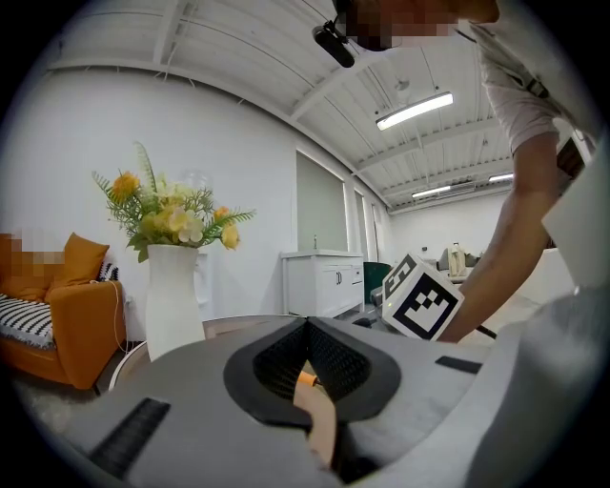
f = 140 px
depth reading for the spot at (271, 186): 1.62 meters
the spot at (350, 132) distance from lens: 2.19 meters
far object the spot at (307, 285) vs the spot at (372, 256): the spot at (372, 256)
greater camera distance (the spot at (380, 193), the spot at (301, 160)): the spot at (380, 193)
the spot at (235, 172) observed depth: 1.31 meters
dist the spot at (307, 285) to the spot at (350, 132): 2.72 meters
